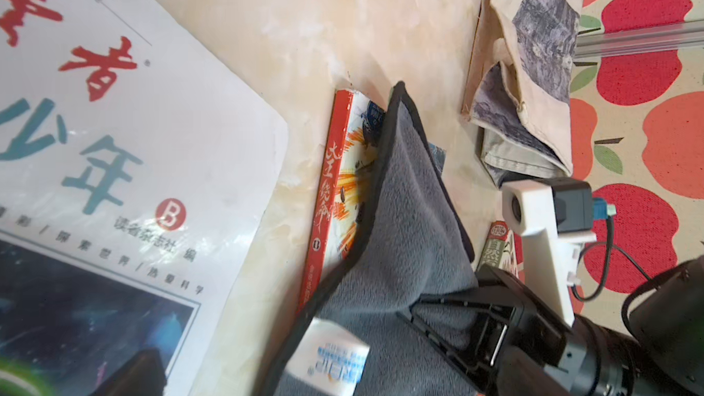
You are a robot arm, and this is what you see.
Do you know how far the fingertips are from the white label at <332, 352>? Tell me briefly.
I'd put it at 12.0cm.
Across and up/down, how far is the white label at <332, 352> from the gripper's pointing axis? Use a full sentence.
It's 0.1cm to the right and 9.5cm down in the gripper's frame.
